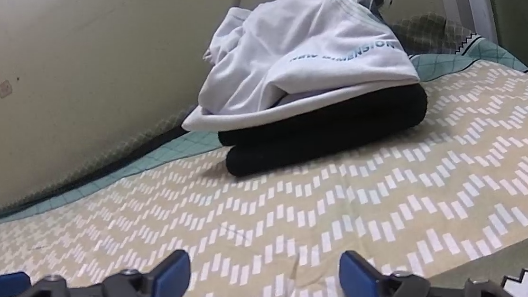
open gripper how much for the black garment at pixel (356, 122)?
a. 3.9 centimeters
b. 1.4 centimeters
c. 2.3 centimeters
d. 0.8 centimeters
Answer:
a
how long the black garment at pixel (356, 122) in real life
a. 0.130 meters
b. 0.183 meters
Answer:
b
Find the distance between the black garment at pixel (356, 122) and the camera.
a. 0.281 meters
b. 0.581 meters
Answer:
a
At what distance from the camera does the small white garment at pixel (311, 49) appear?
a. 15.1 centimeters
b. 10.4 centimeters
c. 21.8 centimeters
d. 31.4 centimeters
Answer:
d
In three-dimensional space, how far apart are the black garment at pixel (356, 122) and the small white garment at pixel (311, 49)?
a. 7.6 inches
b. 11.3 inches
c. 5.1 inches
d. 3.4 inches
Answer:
d
